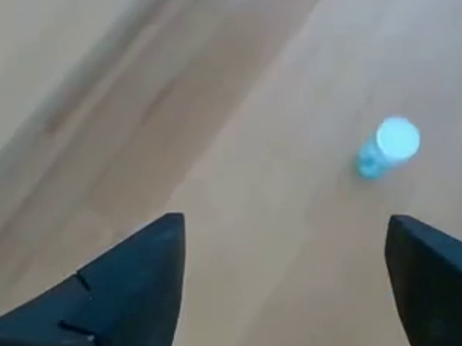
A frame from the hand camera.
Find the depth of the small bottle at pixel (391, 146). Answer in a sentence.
The depth of the small bottle at pixel (391, 146) is 30.0 cm.
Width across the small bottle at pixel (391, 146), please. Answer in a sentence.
The breadth of the small bottle at pixel (391, 146) is about 2.4 cm.
